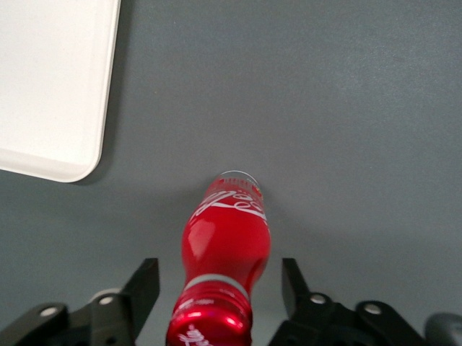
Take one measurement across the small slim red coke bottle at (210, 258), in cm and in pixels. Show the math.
Actual size: about 4.2 cm
Endpoints: (182, 254), (264, 268)
Size in pixels = sqrt((264 - 182)^2 + (268 - 254)^2) = 83 px
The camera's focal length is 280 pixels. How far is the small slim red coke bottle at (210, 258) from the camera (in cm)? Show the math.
Depth = focal length * actual size / size in pixels = 280 * 4.2 / 83 = 14.2 cm
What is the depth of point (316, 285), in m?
0.282
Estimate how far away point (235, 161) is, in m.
0.262
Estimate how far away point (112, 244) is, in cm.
27.9
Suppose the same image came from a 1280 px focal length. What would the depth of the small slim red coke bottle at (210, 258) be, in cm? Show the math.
Depth = focal length * actual size / size in pixels = 1280 * 4.2 / 83 = 64.8 cm
